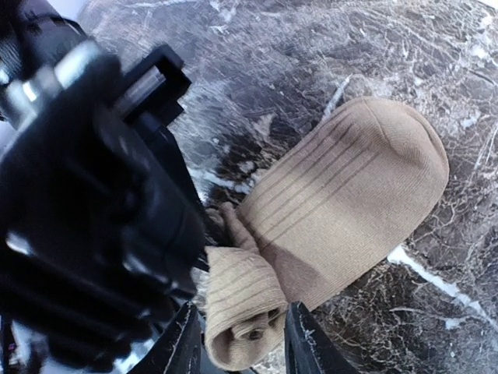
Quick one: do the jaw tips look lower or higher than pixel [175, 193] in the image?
lower
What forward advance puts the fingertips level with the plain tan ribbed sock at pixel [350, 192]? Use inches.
2.1 in
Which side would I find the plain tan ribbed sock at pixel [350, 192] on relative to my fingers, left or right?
right
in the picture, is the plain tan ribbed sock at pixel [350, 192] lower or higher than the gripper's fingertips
higher
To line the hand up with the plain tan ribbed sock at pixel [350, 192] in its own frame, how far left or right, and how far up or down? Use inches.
right 2.2 in and up 1.2 in
